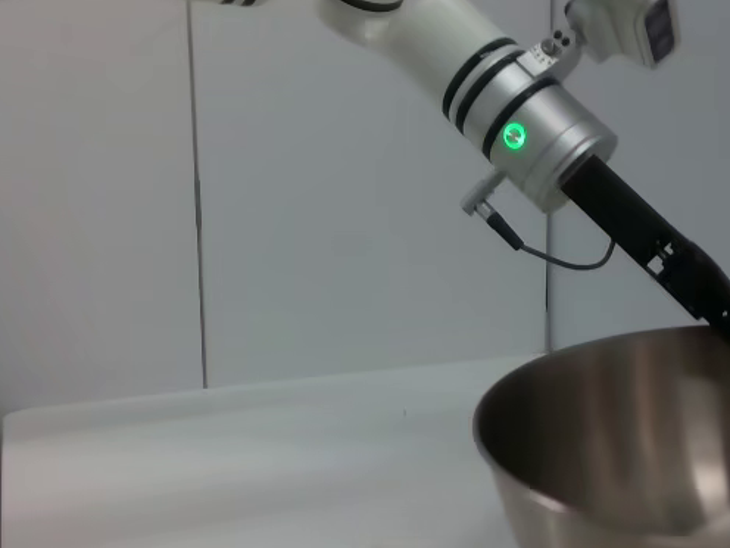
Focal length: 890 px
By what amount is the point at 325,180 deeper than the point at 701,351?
Compared with the point at 701,351, the point at 325,180 is farther from the lens by 38.3 centimetres.

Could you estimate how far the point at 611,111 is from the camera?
In this image, the depth of the point at 611,111 is roughly 91.0 centimetres.

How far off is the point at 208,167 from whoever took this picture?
The camera sees the point at 208,167 at a depth of 85.7 centimetres.

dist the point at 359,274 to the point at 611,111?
The real-world distance between the point at 359,274 and the point at 611,111 is approximately 30.8 centimetres.

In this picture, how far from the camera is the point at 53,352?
Looking through the camera, the point at 53,352 is about 83.2 centimetres away.

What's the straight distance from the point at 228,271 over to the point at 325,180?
Measured in 3D, the distance from the point at 228,271 to the point at 325,180 is 13.3 centimetres.

